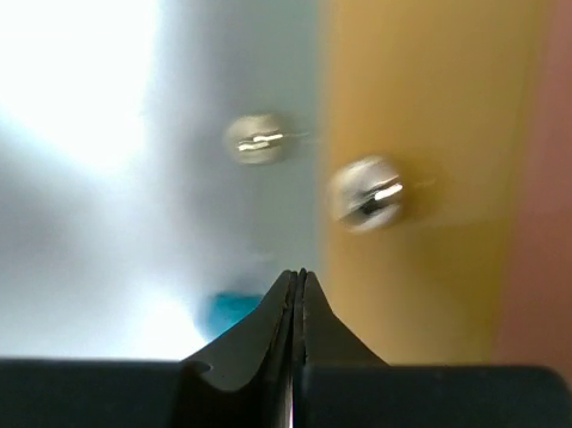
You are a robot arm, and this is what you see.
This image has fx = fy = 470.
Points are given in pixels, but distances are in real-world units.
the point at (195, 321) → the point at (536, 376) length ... 10.3in
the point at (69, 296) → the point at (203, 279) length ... 2.7in
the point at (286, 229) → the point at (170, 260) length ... 2.8in
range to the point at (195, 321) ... 10.9in
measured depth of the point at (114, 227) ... 9.4in
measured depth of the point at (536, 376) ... 1.3in
